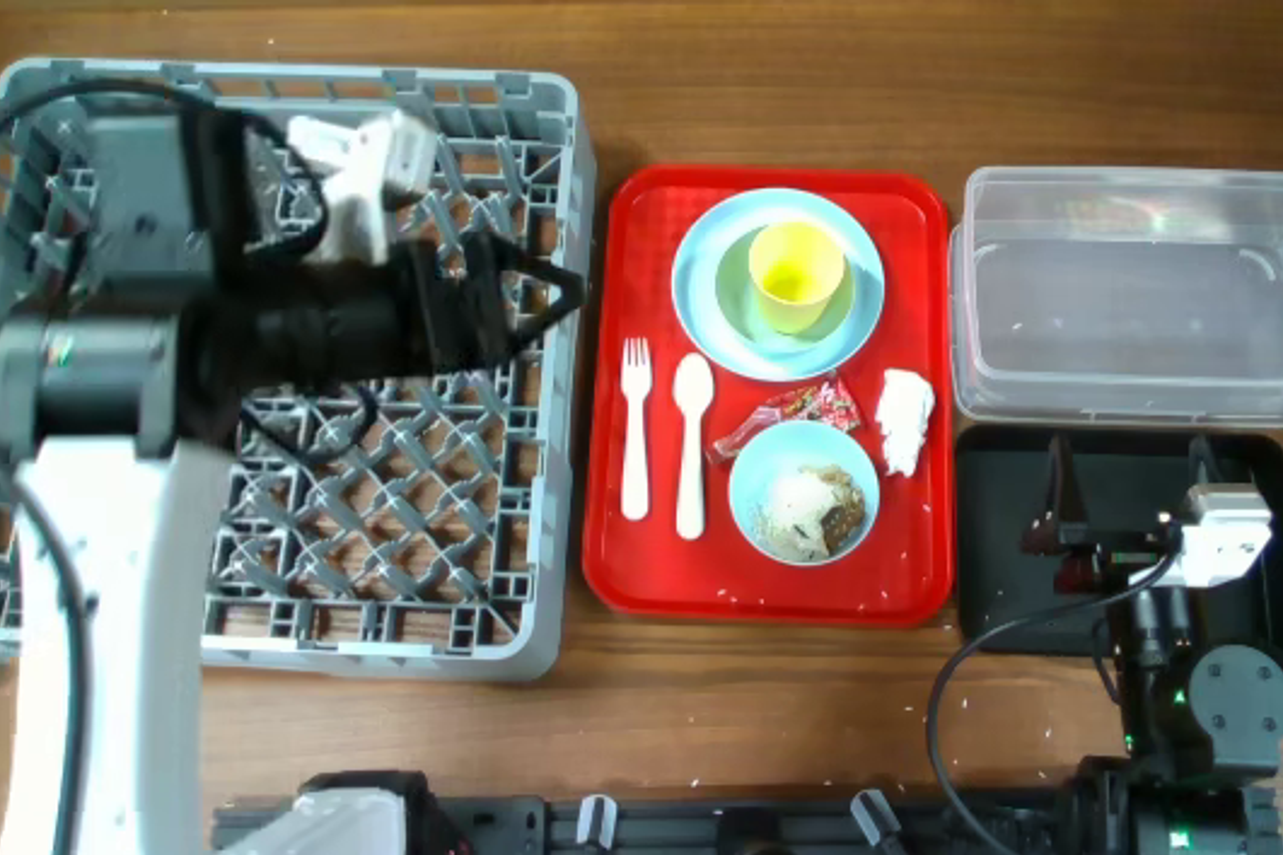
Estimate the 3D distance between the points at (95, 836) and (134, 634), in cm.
6.8
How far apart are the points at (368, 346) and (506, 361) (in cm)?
6.5
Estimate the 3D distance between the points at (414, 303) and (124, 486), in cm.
17.0
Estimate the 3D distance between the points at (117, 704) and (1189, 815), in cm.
56.1
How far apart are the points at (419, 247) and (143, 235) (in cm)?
11.7
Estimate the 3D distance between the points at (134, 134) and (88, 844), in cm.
26.6
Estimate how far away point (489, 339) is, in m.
0.525
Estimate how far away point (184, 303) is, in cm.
40.6
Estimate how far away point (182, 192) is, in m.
0.442
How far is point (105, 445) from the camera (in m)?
0.393
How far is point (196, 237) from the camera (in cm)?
44.6
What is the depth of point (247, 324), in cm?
44.3
